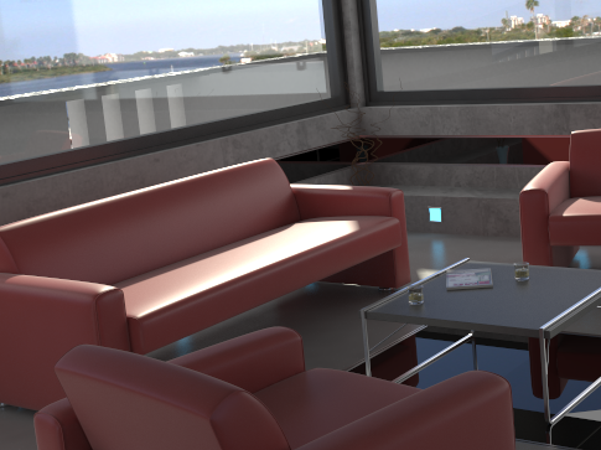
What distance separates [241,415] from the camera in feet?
9.67

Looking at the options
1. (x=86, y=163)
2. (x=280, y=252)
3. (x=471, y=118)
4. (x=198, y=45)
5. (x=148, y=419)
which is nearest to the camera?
(x=148, y=419)

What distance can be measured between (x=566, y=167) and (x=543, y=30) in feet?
5.36

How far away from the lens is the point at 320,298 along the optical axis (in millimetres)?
7128

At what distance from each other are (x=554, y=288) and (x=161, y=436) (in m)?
2.64

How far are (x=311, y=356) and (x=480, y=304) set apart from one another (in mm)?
1214

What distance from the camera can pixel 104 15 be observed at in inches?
288

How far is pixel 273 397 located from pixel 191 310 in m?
1.56

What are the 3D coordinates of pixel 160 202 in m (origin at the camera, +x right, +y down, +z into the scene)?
(-0.81, -0.13, 6.47)

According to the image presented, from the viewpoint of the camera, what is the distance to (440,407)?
325cm

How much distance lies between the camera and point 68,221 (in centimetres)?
599

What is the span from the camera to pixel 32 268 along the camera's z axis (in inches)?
225

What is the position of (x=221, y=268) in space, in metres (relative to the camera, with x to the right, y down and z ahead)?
(-0.42, 0.23, 5.93)

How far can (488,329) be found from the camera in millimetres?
4791

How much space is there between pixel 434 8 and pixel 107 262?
4.06 meters

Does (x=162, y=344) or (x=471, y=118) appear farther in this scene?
(x=471, y=118)

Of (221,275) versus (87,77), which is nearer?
(221,275)

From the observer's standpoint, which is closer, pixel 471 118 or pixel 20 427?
pixel 20 427

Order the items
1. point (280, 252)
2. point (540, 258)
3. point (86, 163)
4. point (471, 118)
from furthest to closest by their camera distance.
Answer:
1. point (471, 118)
2. point (86, 163)
3. point (540, 258)
4. point (280, 252)

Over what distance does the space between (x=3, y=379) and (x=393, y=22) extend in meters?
4.90

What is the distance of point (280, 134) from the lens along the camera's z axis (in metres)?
8.56

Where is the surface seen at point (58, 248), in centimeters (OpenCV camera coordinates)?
(-125, 12, 586)

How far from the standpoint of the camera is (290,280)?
19.7ft
